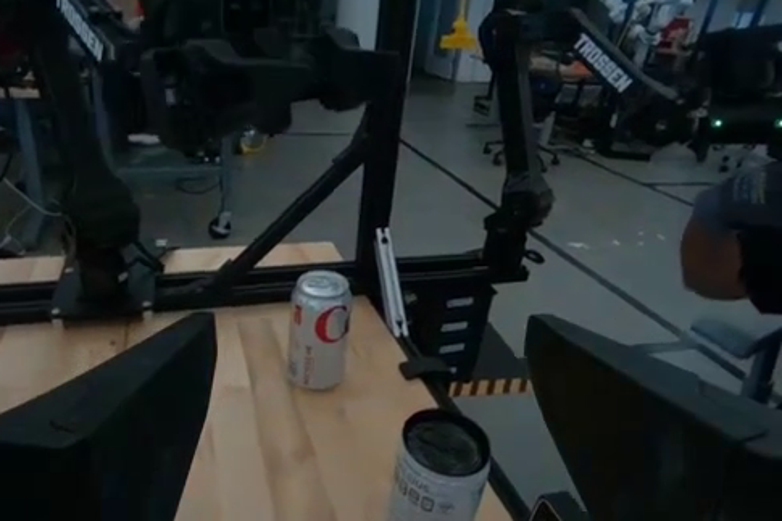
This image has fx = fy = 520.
Q1. Would the pale can at 442,465 need a longer hook than the silver cola can at 321,297 to pull it in to the camera?
A1. no

Q2. Which is horizontally closer to the left edge of the image, the pale can at 442,465 or the silver cola can at 321,297?
A2. the silver cola can

Q3. Which would a tape measure from the camera show a smaller reading for, the silver cola can at 321,297 or the pale can at 442,465?
A3. the pale can

Q4. One person says the silver cola can at 321,297 is left of the pale can at 442,465 in the camera view; another says right. Which word did the correct person use: left or right?
A4. left

Q5. Ranked by vertical place in the image, with rank 1 nearest the top edge, which of the pale can at 442,465 or the silver cola can at 321,297 has the higher-numbered rank?
A5. the pale can

